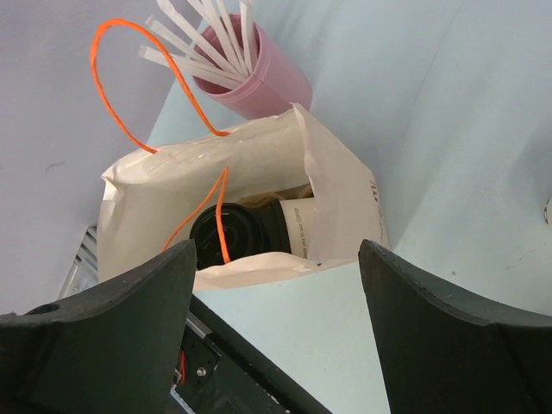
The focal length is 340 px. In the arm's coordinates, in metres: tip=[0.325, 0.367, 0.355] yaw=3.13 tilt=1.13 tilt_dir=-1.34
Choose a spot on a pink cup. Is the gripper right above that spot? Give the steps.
Pink cup: at (277, 85)
Spot straight below the gripper: (341, 255)
Error right in the picture: about -0.112 m
Error up in the picture: about 0.221 m
Picture right, in the arm's axes = (cos(yaw), sin(yaw)) = (cos(3.13), sin(3.13)) = (-1.000, 0.012)
Picture up, in the arm's axes = (-sin(yaw), cos(yaw)) = (-0.012, -1.000)
Move = error right * picture right + error up * picture up = -0.112 * (-1.000, 0.012) + 0.221 * (-0.012, -1.000) = (0.109, -0.222) m
New position = tip + move = (0.325, 0.367) + (0.109, -0.222) = (0.434, 0.145) m
Distance to move = sqrt(0.109^2 + (-0.222)^2) = 0.247 m
Lined up (within 0.02 m)? 0.247 >= 0.02, so no
